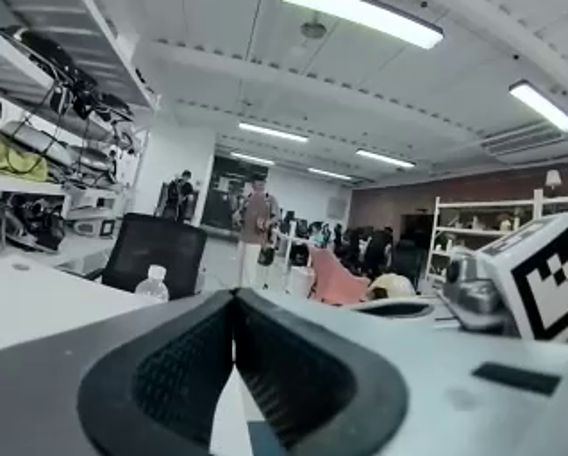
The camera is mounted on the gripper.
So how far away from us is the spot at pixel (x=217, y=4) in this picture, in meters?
That's 1.829 m.

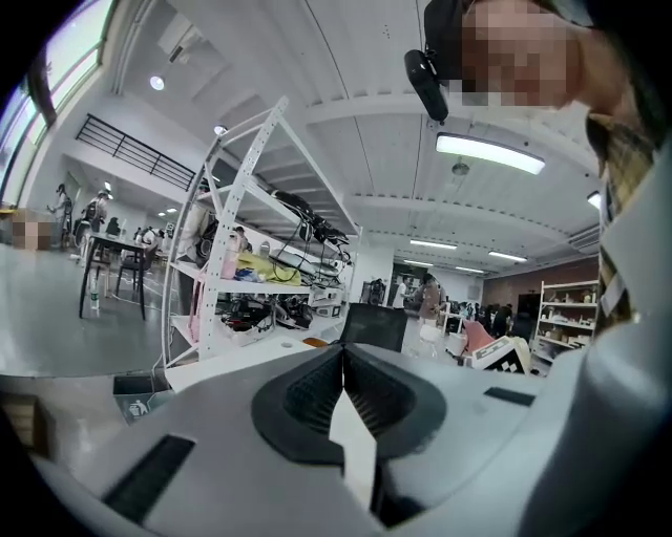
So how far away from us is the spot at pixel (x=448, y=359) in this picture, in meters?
That's 2.499 m.

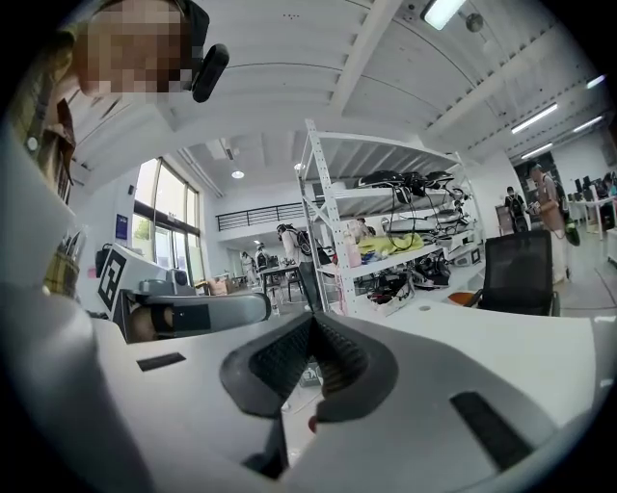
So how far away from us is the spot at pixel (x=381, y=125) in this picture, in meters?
That's 1.595 m.

